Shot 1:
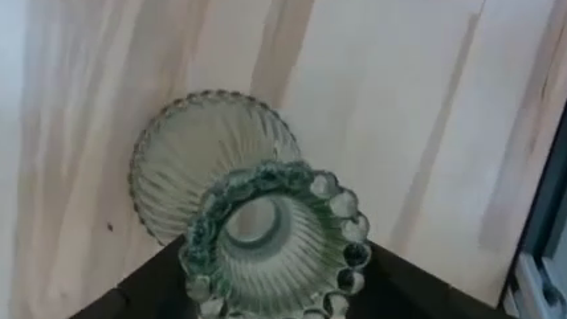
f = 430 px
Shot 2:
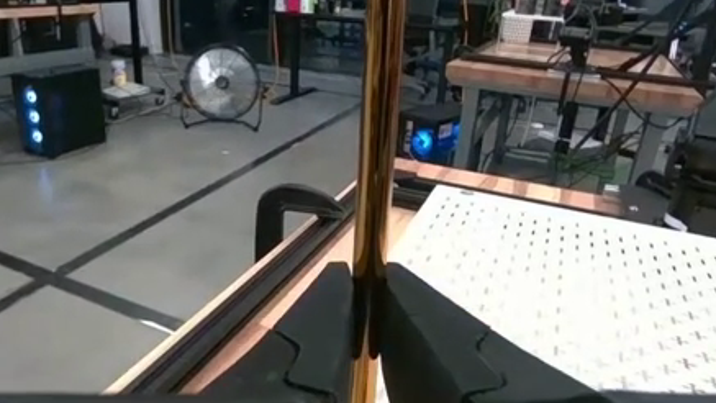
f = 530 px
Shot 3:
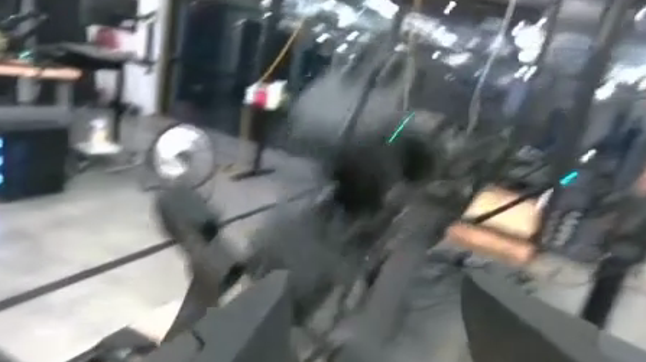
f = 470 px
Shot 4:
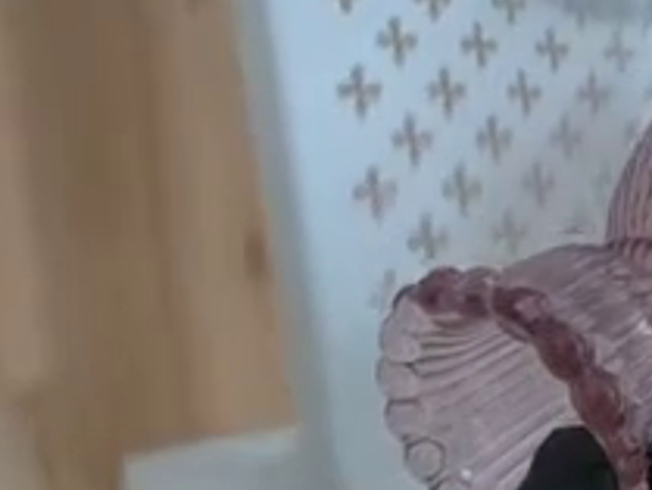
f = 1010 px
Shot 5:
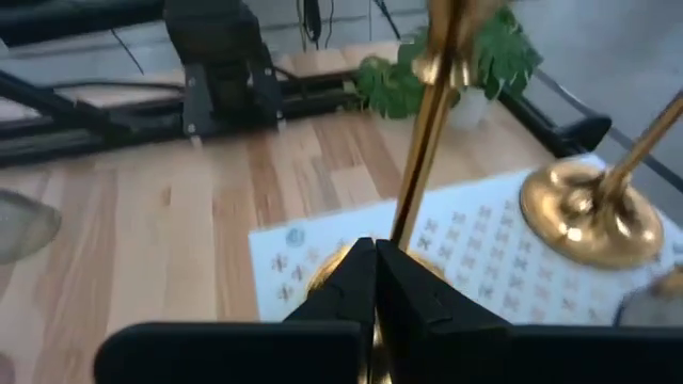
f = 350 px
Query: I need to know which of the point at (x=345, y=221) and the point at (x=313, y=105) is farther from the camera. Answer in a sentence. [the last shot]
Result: It's the point at (x=313, y=105).
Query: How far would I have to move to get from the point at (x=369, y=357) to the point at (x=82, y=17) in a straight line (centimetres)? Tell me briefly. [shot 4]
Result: About 16.8 centimetres.
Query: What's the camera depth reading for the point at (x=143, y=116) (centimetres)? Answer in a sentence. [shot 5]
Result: I'd estimate 44.3 centimetres.
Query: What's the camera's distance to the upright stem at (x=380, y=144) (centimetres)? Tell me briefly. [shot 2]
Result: Approximately 8.7 centimetres.
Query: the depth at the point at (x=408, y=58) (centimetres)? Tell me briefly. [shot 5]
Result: About 39.2 centimetres from the camera.
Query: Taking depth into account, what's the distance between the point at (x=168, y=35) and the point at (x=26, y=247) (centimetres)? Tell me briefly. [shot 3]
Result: Somewhere around 262.8 centimetres.
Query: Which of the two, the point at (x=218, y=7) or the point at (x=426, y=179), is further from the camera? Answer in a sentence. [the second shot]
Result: That's the point at (x=218, y=7).
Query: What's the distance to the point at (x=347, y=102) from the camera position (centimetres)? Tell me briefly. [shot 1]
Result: 18.2 centimetres, roughly.
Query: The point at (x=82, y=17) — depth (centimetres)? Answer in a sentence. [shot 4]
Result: I'd estimate 28.6 centimetres.
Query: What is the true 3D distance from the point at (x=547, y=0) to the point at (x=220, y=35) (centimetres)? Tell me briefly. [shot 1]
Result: Around 14.6 centimetres, point to point.
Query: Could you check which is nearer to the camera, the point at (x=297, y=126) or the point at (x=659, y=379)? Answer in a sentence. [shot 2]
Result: The point at (x=659, y=379) is closer to the camera.
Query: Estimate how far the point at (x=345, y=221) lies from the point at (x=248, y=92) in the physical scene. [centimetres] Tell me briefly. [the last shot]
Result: ~29.9 centimetres
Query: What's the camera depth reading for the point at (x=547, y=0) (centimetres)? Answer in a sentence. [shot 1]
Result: It's 20.5 centimetres away.
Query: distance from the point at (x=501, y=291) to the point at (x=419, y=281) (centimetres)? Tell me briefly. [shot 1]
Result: Roughly 15.7 centimetres.
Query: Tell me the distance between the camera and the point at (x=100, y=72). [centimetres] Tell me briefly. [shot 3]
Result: Depth: 355.7 centimetres.
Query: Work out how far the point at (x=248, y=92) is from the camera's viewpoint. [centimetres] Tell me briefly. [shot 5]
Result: 42.2 centimetres, roughly.
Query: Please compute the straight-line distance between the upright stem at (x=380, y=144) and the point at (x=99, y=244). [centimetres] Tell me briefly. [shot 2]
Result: Approximately 244.6 centimetres.
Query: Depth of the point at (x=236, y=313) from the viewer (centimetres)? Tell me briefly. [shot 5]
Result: Around 28.8 centimetres.
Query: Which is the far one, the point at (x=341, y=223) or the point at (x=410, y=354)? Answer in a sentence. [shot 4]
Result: I'd go with the point at (x=341, y=223).
